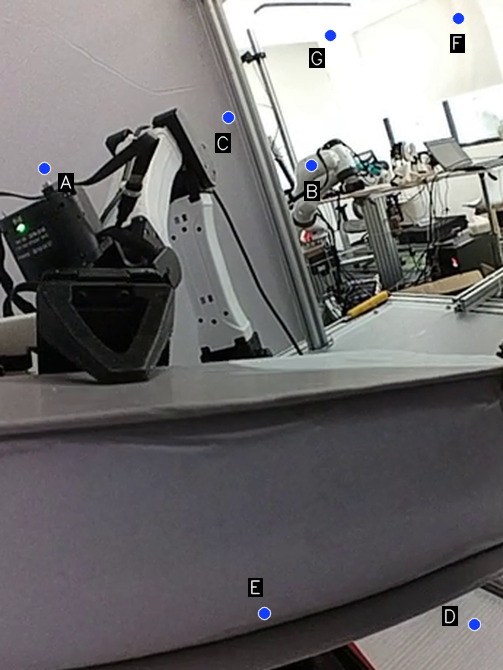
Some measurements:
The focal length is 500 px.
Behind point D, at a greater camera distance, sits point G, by 3846 mm.
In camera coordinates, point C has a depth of 829 mm.
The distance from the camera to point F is 3811 mm.
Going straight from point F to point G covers 1266 mm.
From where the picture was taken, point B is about 2159 mm away.
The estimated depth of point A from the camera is 675 mm.
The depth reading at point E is 64 mm.
